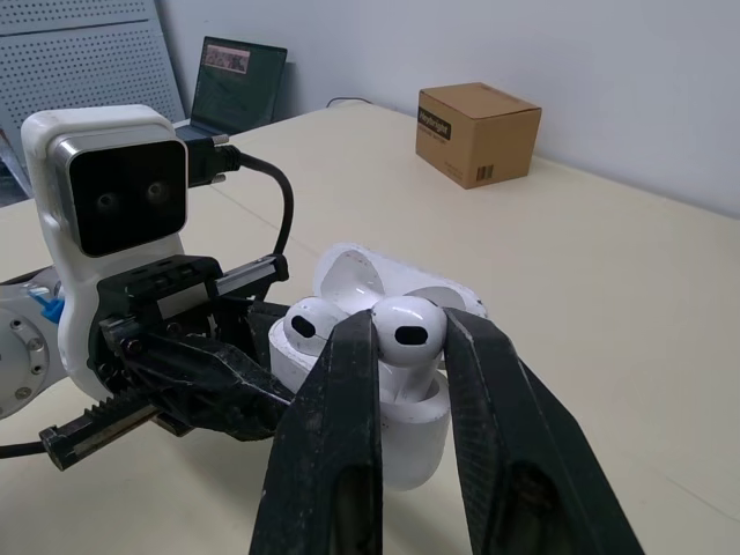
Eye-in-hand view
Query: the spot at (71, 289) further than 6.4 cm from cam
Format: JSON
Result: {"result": true}
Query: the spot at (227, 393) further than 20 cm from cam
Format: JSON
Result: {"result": false}
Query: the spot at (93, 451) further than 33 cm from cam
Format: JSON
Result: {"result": false}
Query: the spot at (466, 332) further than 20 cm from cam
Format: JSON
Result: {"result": false}
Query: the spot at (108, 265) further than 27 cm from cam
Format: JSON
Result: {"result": false}
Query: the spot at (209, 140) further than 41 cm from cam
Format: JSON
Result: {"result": false}
